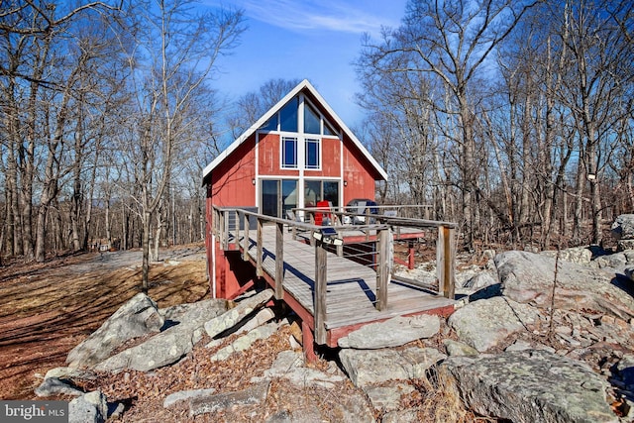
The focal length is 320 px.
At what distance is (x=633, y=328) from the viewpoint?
409cm

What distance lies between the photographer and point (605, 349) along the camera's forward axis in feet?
11.8

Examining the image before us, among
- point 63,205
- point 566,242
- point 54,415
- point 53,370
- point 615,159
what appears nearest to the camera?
point 54,415

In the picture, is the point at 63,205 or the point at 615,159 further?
the point at 63,205

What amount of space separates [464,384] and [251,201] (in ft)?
30.6

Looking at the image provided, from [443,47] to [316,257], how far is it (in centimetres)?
1310

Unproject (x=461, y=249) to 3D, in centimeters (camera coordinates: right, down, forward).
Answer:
(623, 163, 1377)

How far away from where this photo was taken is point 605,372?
10.4ft

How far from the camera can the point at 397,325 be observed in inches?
152

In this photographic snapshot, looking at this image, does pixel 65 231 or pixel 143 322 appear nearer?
pixel 143 322

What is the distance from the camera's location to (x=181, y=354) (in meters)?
5.42

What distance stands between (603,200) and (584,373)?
18099 mm

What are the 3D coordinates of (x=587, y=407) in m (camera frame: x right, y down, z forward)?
(2.02, 1.46, 2.37)

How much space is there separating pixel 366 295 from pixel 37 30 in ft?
18.1

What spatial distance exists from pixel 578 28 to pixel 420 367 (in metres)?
13.2

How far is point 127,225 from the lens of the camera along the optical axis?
27312mm

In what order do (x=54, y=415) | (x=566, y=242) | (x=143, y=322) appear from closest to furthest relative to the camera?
(x=54, y=415) < (x=143, y=322) < (x=566, y=242)

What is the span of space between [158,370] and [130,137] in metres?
9.36

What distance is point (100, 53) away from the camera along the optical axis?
5.33 m

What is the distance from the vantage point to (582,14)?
10.7 meters

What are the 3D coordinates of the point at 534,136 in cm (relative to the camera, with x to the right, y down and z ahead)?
(1043, -361, 1527)

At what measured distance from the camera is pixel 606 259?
739 cm

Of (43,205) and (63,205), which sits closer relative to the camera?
(43,205)
